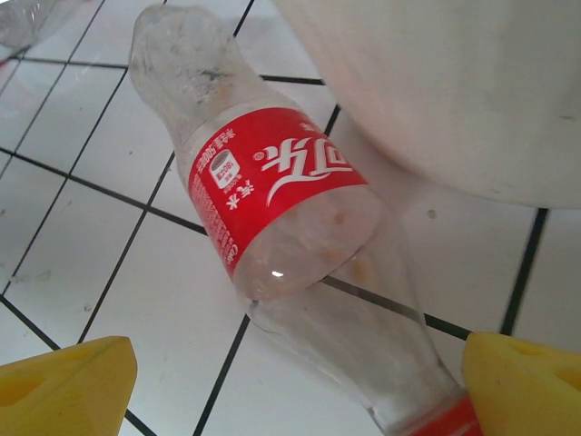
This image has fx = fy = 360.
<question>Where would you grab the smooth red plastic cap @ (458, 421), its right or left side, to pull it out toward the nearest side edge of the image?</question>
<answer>Right</answer>
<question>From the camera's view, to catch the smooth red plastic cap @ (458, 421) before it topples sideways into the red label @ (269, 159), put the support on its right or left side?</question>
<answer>Left</answer>
